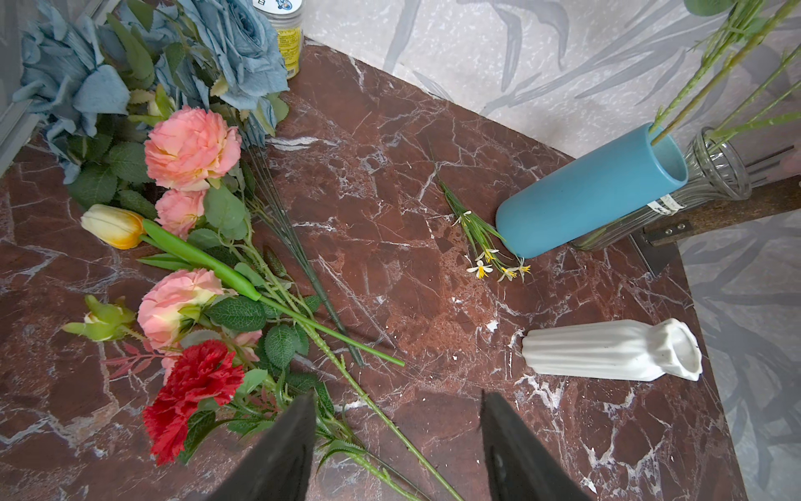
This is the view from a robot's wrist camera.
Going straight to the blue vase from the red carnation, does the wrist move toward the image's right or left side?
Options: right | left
right

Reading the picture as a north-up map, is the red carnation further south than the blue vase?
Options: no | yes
yes

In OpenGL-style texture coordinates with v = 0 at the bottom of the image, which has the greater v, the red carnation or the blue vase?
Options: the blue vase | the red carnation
the blue vase

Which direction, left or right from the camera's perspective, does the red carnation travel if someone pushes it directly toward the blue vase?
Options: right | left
right

